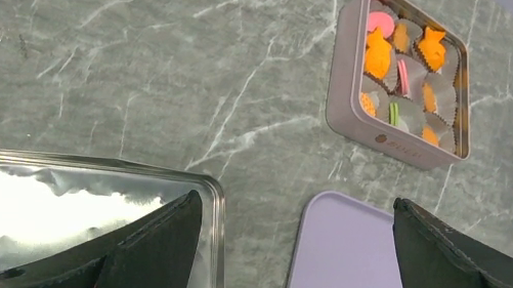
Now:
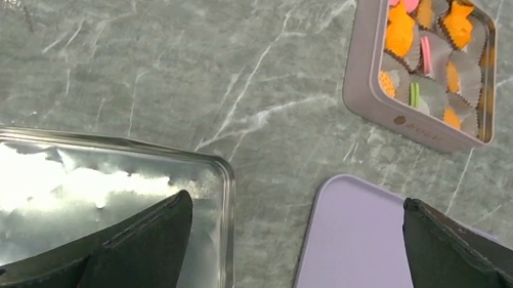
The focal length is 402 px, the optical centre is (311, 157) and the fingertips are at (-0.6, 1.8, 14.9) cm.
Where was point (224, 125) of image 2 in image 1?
[213, 146]
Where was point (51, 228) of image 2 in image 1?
[44, 247]
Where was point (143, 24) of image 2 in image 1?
[134, 50]
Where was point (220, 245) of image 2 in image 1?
[211, 262]
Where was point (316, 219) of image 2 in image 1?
[304, 235]
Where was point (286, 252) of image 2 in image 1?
[275, 269]
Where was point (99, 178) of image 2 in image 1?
[91, 198]
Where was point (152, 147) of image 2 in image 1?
[143, 167]
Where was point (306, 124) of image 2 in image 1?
[292, 144]
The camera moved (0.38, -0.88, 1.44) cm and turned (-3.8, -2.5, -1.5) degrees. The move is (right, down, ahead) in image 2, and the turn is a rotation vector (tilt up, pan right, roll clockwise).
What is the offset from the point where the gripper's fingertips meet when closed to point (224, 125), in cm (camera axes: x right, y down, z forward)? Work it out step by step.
Match in image 1: (213, 146)
Lens distortion: small
Corrected for the turn = (213, 146) rotated by (3.8, 2.5, 1.5) degrees = (232, 117)
Disparity in x = 232 − 224 = 8 px, too small to triangulate
Depth ≈ 35.7 cm
Right of the camera = (x − centre x) × depth / focal length = (224 − 311) × 35.7 / 402 = -7.7 cm
Down from the camera = (y − centre y) × depth / focal length = (125 − 157) × 35.7 / 402 = -2.8 cm
Offset = (right, down, depth) − fingertips = (-7.7, -2.8, 35.7) − (-0.6, 1.8, 14.9) = (-7.1, -4.6, 20.8) cm
Between the fingers? no
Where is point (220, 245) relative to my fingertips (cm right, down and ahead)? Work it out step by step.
Match in image 1: (211, 262)
Lens distortion: small
Corrected for the turn = (211, 262) rotated by (3.8, 2.5, 1.5) degrees = (228, 231)
Disparity in y = 231 − 245 = -14 px
Pixels from centre = 231 − 157 = 74 px
Depth = (focal length × move down − pixels from centre × move ahead) / disparity = (402 × (-0.88) − 74 × 1.44) / (-14) = (-353.76 − 106.56) / (-14) = -460.32 / (-14) = 32.9 cm
Right of the camera = (x − centre x) × depth / focal length = (220 − 311) × 32.9 / 402 = -7.4 cm
Down from the camera = (y − centre y) × depth / focal length = (245 − 157) × 32.9 / 402 = 7.2 cm
Offset = (right, down, depth) − fingertips = (-7.4, 7.2, 32.9) − (-0.6, 1.8, 14.9) = (-6.8, 5.4, 18.0) cm
Between the fingers? no
